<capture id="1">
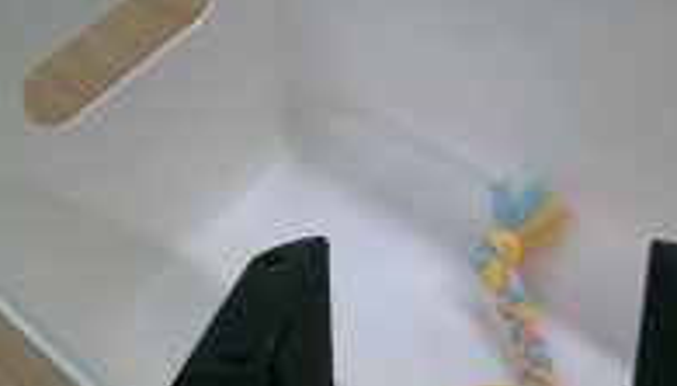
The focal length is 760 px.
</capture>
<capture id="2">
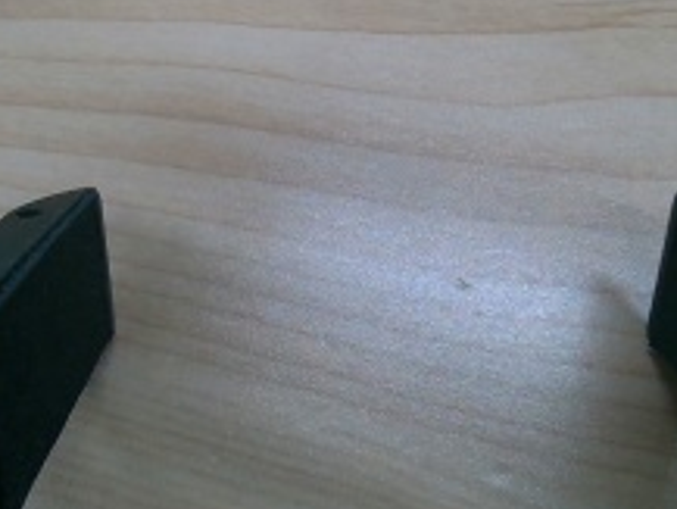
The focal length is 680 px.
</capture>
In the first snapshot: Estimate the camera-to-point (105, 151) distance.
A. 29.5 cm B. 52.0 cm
A. 29.5 cm
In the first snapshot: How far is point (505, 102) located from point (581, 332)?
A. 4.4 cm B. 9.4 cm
B. 9.4 cm
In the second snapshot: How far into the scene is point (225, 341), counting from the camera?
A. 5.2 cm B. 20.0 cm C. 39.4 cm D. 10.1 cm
D. 10.1 cm
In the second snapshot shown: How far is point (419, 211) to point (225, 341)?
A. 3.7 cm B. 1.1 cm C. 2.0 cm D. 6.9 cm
A. 3.7 cm
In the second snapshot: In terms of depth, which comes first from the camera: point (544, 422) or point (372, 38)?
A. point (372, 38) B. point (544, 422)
B. point (544, 422)
